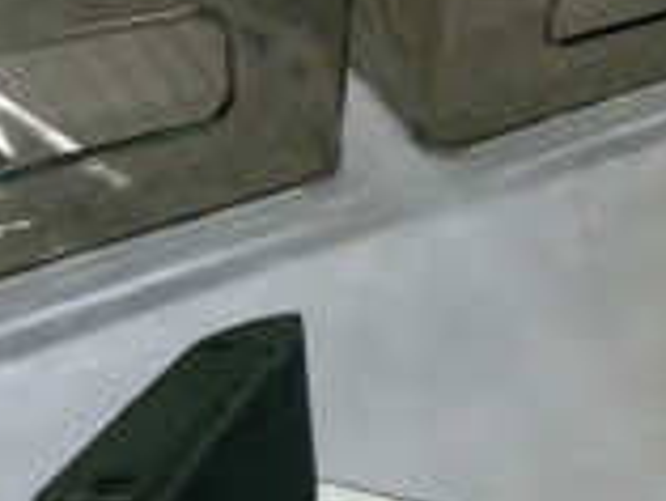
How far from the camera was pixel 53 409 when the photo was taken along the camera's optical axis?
0.705 ft

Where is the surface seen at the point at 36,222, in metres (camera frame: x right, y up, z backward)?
(-0.065, 0.006, -0.230)

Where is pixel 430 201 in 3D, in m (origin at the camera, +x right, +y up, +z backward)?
(0.028, 0.014, -0.264)

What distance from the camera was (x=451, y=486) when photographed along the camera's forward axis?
0.202 m

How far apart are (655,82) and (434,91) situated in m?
0.092

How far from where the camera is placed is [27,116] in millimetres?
275

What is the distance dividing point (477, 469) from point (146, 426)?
13.9 centimetres

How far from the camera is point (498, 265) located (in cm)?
24.9

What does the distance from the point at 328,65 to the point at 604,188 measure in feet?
0.301

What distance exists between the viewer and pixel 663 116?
298 millimetres

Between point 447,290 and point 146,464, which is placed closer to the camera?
point 146,464

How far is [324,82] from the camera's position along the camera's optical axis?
0.794 ft

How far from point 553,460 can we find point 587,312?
1.90 inches

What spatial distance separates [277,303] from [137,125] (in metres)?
0.072

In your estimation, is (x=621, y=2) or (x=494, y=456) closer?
(x=494, y=456)

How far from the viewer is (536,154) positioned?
28.1 cm

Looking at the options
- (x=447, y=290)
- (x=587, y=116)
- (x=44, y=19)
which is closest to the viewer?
(x=44, y=19)

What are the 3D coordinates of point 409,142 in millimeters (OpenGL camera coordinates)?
(24, 32, -282)

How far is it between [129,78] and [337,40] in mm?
80

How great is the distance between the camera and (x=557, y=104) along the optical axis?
285 mm

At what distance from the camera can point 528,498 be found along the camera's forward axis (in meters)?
0.199

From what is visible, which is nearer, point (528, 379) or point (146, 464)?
point (146, 464)

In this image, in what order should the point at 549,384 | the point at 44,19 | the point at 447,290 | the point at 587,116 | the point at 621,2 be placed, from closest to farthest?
the point at 44,19 → the point at 549,384 → the point at 447,290 → the point at 621,2 → the point at 587,116
